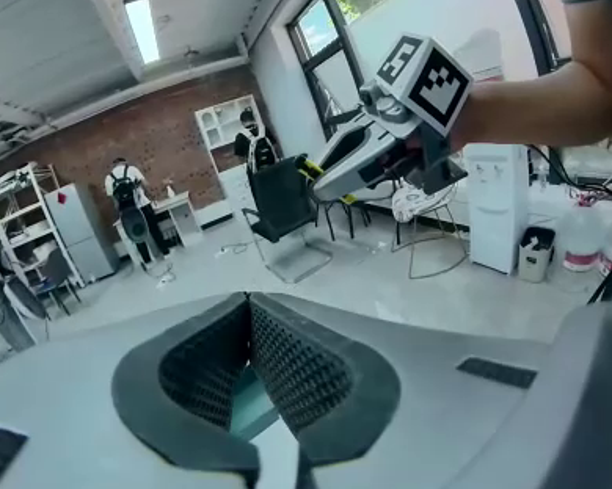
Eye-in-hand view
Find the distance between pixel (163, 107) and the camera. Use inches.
About 119.6in.
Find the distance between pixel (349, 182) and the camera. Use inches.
About 9.8in.
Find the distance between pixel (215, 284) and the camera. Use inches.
About 94.3in.
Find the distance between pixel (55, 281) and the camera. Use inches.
About 77.7in.
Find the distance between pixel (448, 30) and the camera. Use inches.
About 54.6in.
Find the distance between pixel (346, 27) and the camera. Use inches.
About 79.7in.
